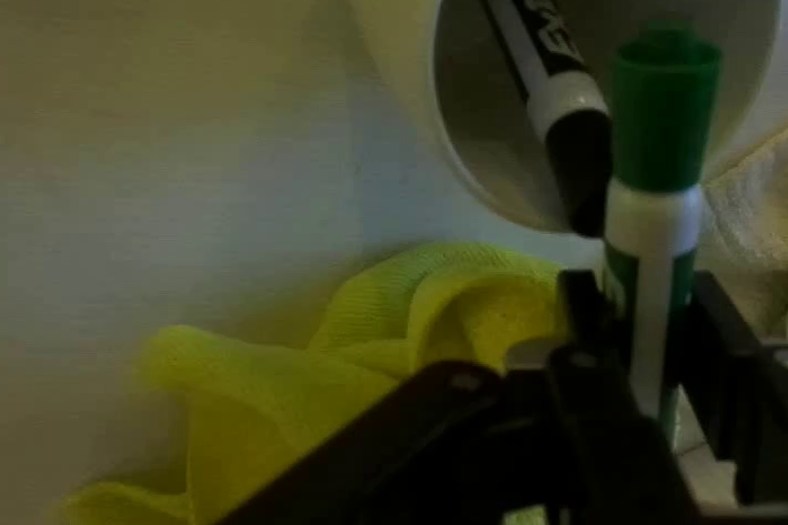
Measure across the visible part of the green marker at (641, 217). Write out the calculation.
Actual size ~ 1.6 cm
Edges: (606, 213), (700, 225)
Apparent size = sqrt((700 - 606)**2 + (225 - 213)**2) = 95 px
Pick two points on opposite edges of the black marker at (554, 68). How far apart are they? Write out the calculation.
Actual size ~ 1.5 cm
Edges: (517, 84), (581, 58)
Apparent size = sqrt((581 - 517)**2 + (84 - 58)**2) = 69 px
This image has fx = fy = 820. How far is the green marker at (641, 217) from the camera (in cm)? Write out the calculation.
Depth = focal length * actual size / apparent size = 820 * 1.6 / 95 = 13.8 cm
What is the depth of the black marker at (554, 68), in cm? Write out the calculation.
Depth = focal length * actual size / apparent size = 820 * 1.5 / 69 = 17.8 cm
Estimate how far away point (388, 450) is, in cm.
10.4
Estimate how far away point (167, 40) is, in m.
0.227
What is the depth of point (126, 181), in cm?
23.8
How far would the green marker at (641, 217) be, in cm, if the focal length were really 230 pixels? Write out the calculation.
Depth = focal length * actual size / apparent size = 230 * 1.6 / 95 = 3.9 cm
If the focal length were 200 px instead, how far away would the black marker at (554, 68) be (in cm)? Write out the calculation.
Depth = focal length * actual size / apparent size = 200 * 1.5 / 69 = 4.3 cm
